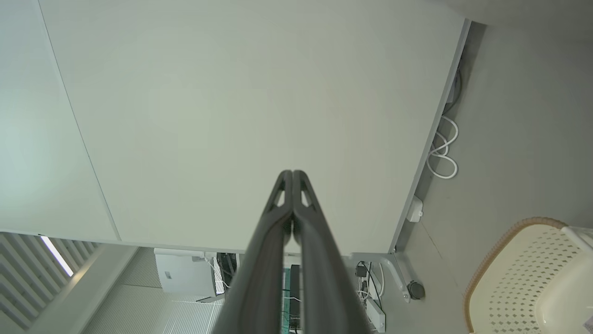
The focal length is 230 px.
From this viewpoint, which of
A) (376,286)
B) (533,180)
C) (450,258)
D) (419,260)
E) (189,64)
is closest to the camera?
(533,180)

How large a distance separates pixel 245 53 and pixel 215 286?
1.24 metres

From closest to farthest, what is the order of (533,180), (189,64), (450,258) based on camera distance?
(533,180), (189,64), (450,258)

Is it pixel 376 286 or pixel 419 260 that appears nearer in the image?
pixel 419 260

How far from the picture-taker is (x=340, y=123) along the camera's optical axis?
0.71m

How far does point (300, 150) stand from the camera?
759mm

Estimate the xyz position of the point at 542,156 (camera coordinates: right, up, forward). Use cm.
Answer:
(51.6, 2.0, 44.4)

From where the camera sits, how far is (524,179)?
0.48 metres

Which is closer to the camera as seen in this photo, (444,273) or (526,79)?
(526,79)

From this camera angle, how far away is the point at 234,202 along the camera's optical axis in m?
0.86

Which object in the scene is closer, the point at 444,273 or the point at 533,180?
the point at 533,180

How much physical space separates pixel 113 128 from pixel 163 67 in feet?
0.92

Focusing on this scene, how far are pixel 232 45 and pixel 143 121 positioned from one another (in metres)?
0.37

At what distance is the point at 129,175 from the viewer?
0.80 meters

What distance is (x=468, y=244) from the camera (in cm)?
63.7

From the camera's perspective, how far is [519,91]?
1.646 feet

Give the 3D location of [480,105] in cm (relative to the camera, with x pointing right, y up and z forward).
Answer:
(52.3, 17.1, 61.8)

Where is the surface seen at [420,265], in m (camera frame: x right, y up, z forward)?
(0.492, -0.389, 0.868)

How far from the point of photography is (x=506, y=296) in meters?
0.42

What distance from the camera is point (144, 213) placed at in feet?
2.92

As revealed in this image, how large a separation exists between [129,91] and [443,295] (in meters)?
1.19

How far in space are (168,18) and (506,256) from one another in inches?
35.90

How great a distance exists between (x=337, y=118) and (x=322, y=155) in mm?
135
